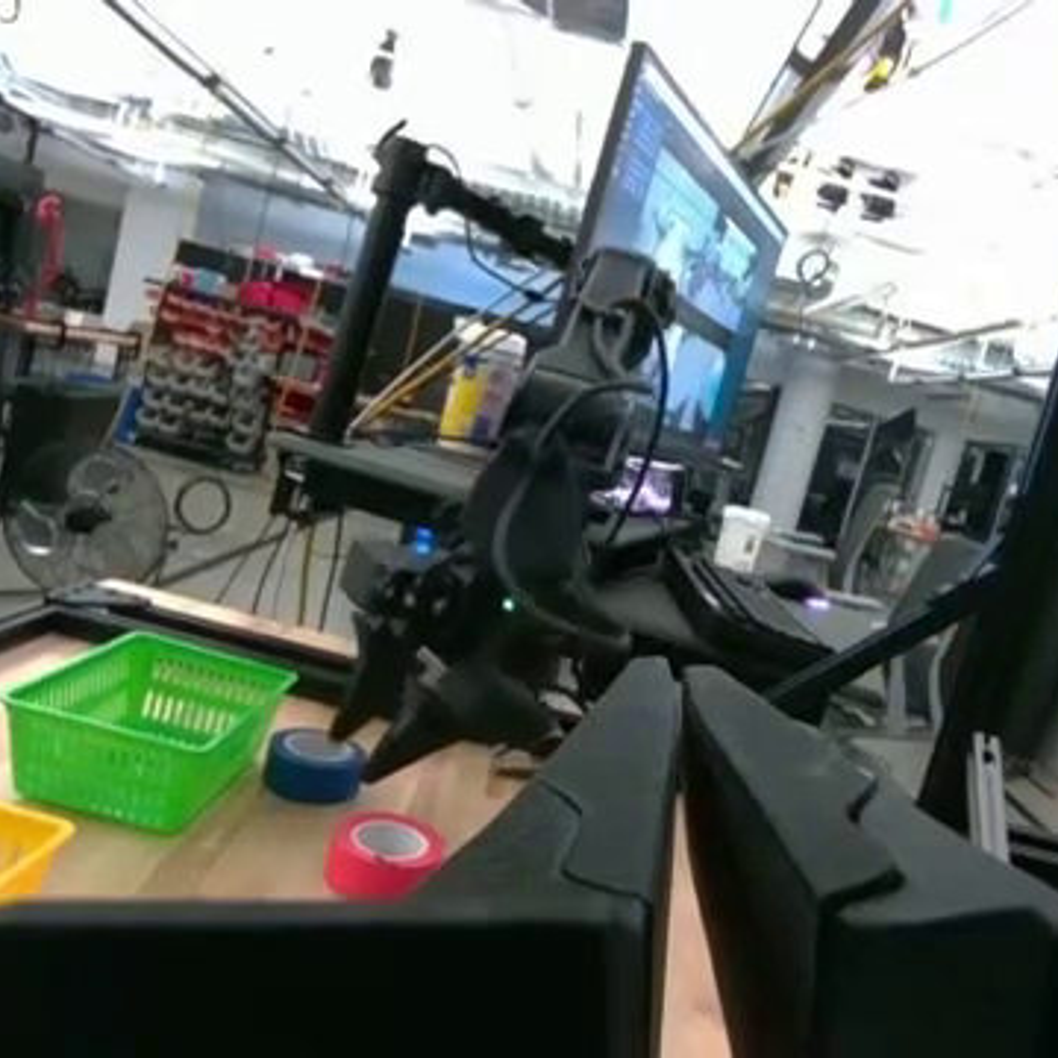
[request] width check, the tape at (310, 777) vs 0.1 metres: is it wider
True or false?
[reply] false
